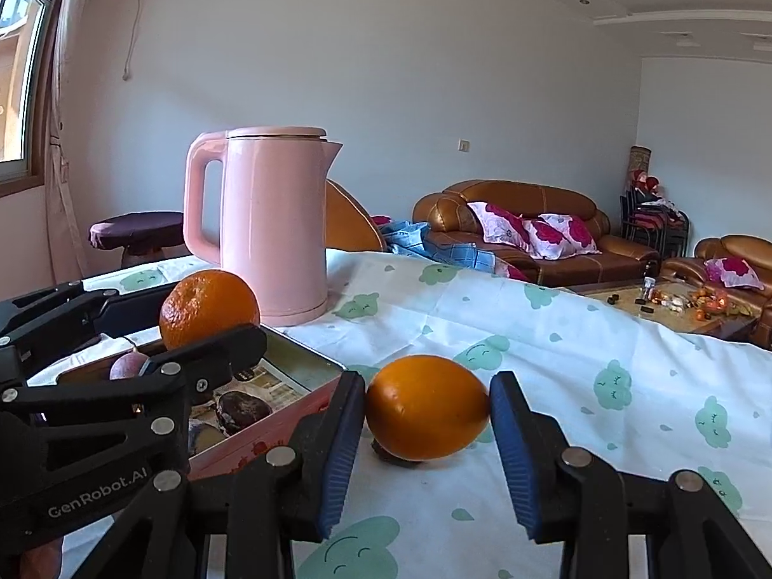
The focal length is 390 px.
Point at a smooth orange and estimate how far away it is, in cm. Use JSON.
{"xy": [420, 419], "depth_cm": 11.0}
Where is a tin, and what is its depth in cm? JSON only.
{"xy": [268, 435], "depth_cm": 21.2}
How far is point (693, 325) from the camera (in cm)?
148.5
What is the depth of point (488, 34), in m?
2.752
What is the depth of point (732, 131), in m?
2.961
